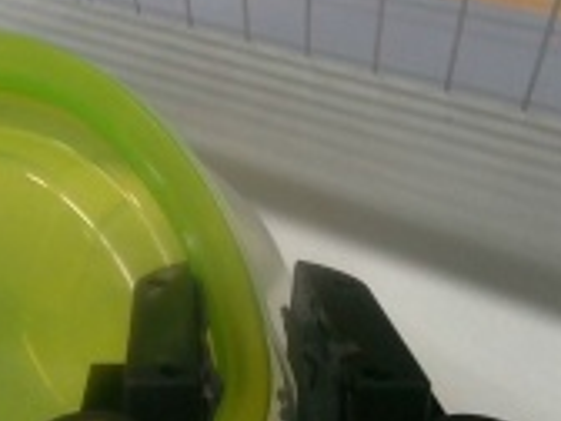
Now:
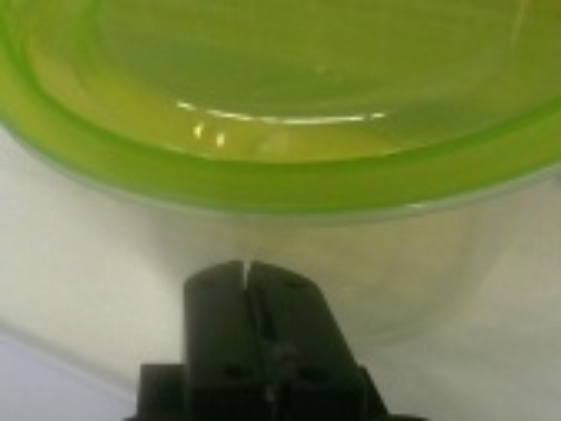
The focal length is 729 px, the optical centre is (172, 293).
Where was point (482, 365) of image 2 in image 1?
hidden
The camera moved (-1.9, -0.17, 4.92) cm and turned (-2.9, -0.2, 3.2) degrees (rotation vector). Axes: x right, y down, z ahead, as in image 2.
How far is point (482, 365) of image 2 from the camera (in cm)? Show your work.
In image 1: hidden, so can't triangulate
Estimated depth: about 13.2 cm
